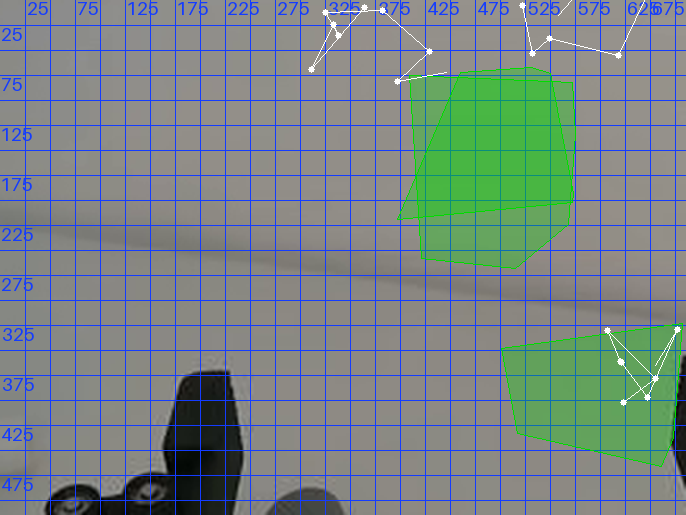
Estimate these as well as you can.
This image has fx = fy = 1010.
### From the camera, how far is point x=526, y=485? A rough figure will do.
Somewhere near 357 millimetres.

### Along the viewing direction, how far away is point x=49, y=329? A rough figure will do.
I'd say 437 millimetres.

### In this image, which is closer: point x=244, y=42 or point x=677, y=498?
It's point x=677, y=498.

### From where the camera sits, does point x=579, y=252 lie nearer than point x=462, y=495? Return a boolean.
false

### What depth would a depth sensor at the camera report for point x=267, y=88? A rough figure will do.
About 450 millimetres.

